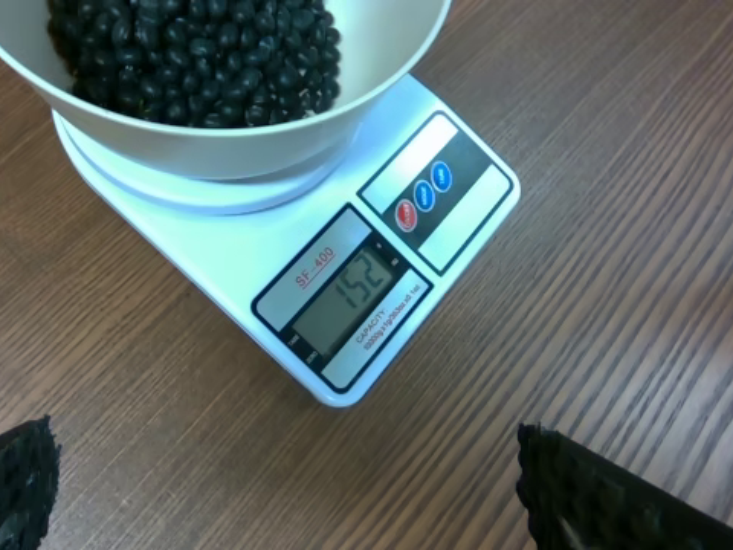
Q1. Express, in the camera's frame, the shift needed to bring the bowl located at <387, 28> to the location of the display located at <347, 300>: left/right, up/down, forward/back. In cm, please.
A1. left by 2 centimeters; down by 11 centimeters; forward by 1 centimeter

Q2. Would you say the display is narrower than 4.4 centimeters? True or false?
A2. true

Q3. Regarding the picture, is the bowl located at <387, 28> down or up from the crisp scale located at <326, 252>?
A3. up

